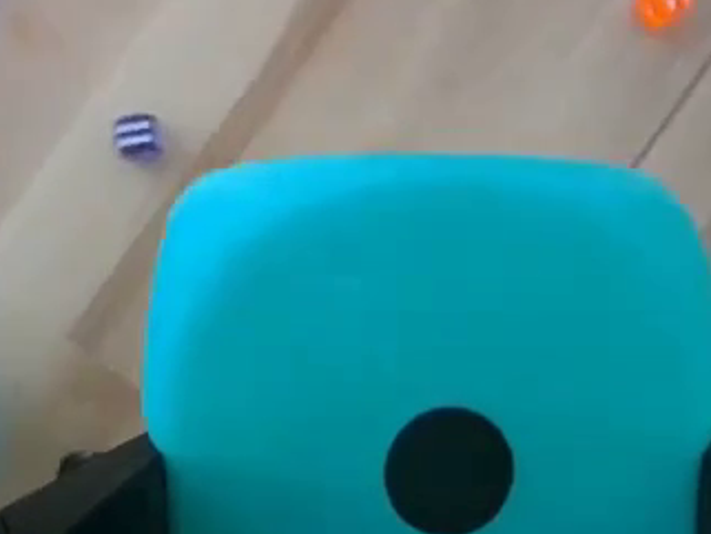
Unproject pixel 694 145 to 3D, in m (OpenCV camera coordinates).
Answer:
(0.123, -0.044, 0.262)

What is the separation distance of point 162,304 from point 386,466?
36mm

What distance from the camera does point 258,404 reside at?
0.09 meters

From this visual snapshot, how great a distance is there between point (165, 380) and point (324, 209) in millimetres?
30

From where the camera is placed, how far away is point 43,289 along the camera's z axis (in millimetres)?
262

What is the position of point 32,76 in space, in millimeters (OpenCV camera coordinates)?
(-118, -69, 269)

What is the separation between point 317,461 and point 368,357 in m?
0.01

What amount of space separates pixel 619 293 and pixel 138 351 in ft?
0.67

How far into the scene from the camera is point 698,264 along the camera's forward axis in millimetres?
94

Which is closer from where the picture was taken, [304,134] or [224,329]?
[224,329]

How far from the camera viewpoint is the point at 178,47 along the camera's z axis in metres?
0.27

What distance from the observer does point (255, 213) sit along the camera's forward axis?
3.63 inches

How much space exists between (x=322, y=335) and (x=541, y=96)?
0.658ft

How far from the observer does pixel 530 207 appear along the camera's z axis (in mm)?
90

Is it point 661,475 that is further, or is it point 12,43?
point 12,43

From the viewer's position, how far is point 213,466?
9.2 centimetres

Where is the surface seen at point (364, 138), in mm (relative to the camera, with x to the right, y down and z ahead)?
(3, -46, 264)

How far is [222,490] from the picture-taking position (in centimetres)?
9.2

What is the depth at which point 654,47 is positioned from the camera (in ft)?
0.87

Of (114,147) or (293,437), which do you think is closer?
(293,437)
